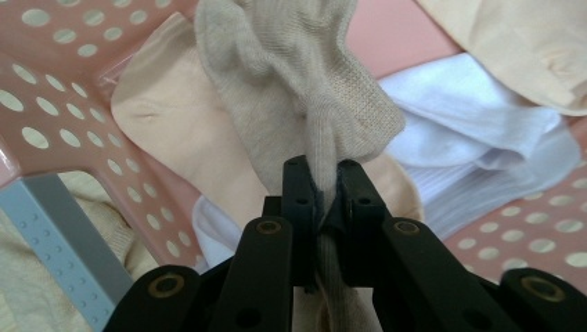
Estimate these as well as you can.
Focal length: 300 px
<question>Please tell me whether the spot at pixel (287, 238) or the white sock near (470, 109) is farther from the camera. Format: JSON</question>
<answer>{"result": "white sock near (470, 109)"}</answer>
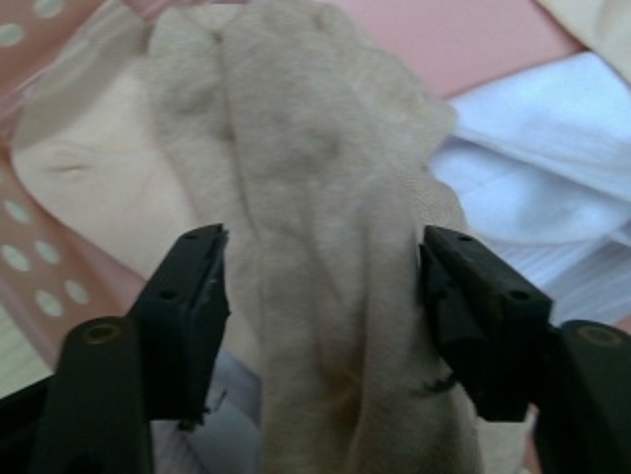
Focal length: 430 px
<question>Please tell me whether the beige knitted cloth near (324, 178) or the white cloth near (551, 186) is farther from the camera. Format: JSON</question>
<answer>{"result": "white cloth"}</answer>
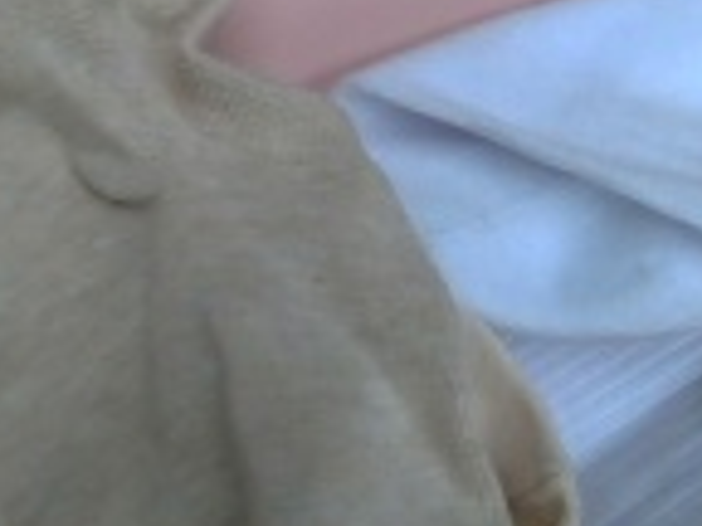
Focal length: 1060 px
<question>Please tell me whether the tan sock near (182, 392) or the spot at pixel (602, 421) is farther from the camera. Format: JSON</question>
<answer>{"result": "spot at pixel (602, 421)"}</answer>
